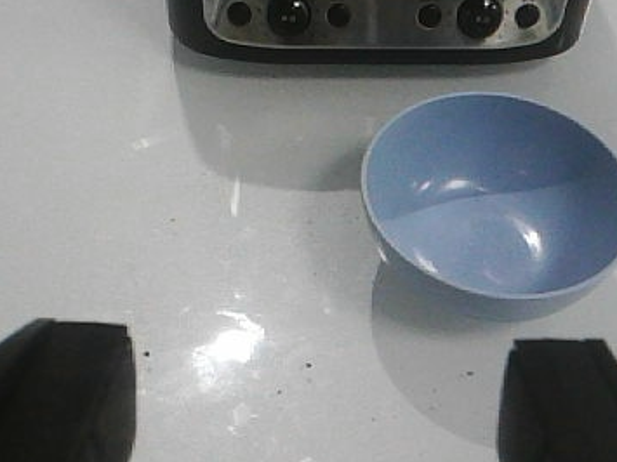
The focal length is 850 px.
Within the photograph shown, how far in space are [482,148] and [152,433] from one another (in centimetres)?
22.7

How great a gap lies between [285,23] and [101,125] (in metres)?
0.13

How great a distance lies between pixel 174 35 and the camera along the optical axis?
53.8 centimetres

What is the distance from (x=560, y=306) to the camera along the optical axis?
388 millimetres

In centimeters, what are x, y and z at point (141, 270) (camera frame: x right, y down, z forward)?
(-8.7, 2.0, 44.7)

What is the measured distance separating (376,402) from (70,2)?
0.36 meters

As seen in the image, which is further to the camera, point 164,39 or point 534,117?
point 164,39

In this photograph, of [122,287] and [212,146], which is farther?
[212,146]

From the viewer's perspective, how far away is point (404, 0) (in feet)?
1.65

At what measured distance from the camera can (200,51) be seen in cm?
53.2

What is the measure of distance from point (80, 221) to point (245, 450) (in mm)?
162

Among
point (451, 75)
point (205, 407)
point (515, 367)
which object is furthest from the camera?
point (451, 75)

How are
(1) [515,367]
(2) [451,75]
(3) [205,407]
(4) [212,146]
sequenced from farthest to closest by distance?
(2) [451,75] > (4) [212,146] > (3) [205,407] > (1) [515,367]

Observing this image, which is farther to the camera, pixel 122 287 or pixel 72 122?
pixel 72 122

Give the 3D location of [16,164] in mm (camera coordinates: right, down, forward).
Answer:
(-167, -39, 493)

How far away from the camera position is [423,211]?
1.536ft

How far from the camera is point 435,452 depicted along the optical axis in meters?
0.39

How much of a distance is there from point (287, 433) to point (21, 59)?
0.31 meters

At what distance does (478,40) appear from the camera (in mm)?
517

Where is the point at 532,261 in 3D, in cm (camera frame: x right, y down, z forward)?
(12.0, 1.6, 45.3)

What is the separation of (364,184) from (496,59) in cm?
17.9

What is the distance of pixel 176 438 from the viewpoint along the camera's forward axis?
390mm

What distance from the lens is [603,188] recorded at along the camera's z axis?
43.1cm
